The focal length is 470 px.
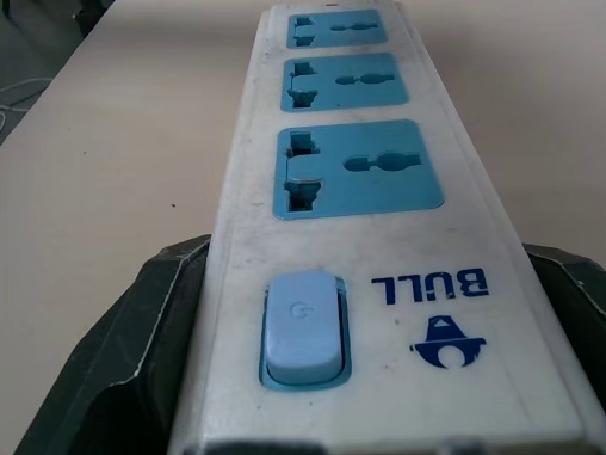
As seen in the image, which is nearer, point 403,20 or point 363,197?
point 363,197

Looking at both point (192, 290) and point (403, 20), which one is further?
point (403, 20)

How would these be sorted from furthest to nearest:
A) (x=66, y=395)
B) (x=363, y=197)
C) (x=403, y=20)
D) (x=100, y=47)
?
(x=100, y=47)
(x=403, y=20)
(x=363, y=197)
(x=66, y=395)

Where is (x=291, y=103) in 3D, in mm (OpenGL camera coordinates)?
(-3, 31, -117)

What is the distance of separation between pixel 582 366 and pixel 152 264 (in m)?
0.07

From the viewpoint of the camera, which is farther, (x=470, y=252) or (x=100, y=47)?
(x=100, y=47)

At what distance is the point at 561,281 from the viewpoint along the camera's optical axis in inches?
2.84

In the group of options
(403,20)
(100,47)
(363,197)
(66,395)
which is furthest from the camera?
(100,47)

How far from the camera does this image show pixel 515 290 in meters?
0.07

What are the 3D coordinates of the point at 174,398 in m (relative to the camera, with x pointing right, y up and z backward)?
(-0.018, -0.024, -0.067)

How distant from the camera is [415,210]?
3.27 inches

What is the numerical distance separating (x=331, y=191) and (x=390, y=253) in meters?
0.02

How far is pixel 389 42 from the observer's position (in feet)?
0.46

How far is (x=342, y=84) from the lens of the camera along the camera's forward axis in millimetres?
125

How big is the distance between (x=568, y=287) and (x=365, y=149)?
0.05 meters

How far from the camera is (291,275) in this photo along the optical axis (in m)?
0.07

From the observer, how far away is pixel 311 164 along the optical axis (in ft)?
0.32

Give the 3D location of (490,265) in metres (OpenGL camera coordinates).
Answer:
(0.029, -0.006, -0.072)

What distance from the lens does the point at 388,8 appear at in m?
0.16

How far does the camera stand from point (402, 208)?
3.31 inches

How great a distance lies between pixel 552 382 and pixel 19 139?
8.38 inches

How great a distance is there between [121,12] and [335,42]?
21.8cm
